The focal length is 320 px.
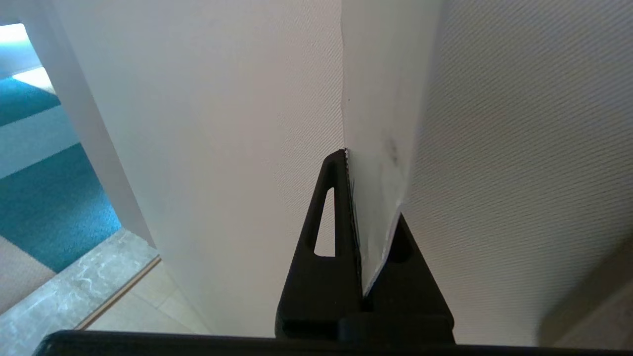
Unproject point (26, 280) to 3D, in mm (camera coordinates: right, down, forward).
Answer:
(-1009, 344, 1113)

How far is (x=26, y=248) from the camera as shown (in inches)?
47.87

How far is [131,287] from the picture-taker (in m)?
1.105

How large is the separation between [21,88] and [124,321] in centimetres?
223.1

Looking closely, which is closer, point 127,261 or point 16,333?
point 16,333

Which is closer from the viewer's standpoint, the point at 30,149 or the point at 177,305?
the point at 177,305

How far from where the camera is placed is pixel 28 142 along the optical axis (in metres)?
1.757

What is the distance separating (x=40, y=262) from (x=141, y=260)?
0.363m

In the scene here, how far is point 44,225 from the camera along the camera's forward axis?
1304 millimetres

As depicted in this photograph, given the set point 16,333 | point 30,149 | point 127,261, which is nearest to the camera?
point 16,333

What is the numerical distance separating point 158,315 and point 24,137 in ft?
5.015

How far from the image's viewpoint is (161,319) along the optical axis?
3.360 feet

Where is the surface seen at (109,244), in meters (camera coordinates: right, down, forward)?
(-0.805, 0.244, 1.238)

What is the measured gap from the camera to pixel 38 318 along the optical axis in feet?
3.281

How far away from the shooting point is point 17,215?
53.01 inches

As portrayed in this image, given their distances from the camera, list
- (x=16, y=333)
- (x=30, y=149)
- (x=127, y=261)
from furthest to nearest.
(x=30, y=149)
(x=127, y=261)
(x=16, y=333)

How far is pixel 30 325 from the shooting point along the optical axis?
0.983 meters

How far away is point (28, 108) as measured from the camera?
2.051 metres

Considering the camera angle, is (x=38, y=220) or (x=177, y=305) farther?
(x=38, y=220)

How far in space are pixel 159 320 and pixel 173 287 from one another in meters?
0.118

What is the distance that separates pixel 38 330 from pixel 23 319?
71 mm

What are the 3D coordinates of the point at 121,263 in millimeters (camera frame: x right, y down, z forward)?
(-714, 302, 1171)

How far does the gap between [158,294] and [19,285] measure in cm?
48.5
